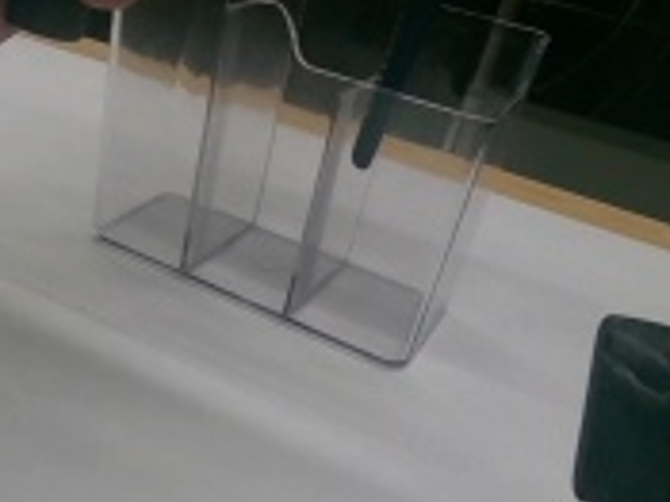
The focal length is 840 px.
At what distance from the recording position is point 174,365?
25.2cm

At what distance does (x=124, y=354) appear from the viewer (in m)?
0.250

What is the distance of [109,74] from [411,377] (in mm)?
143

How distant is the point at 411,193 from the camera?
0.254 m

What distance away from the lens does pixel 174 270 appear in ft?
0.986

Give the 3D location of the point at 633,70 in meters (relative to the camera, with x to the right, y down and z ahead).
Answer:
(0.558, -0.342, 1.770)

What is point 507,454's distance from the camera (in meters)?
0.258

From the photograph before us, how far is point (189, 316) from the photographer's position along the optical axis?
0.915 feet

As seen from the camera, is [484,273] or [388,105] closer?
[388,105]

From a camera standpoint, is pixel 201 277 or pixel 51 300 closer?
pixel 51 300

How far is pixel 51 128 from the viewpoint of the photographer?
0.393 meters

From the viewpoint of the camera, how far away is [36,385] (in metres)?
0.226

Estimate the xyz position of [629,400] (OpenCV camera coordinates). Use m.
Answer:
(0.029, 0.015, 0.091)

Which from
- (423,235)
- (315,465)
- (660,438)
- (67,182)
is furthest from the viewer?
(67,182)

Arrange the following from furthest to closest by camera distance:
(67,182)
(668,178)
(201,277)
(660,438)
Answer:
1. (668,178)
2. (67,182)
3. (201,277)
4. (660,438)

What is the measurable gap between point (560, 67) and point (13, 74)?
59.03 inches

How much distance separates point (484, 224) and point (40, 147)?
0.688 feet

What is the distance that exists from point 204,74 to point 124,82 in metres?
0.032

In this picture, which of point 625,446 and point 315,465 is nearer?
point 625,446

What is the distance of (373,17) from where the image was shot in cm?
29.8

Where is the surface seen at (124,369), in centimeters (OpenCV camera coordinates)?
(-6.3, 3.6, 24.4)

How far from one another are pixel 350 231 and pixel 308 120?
3.7cm

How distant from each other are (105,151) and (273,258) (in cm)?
7.3
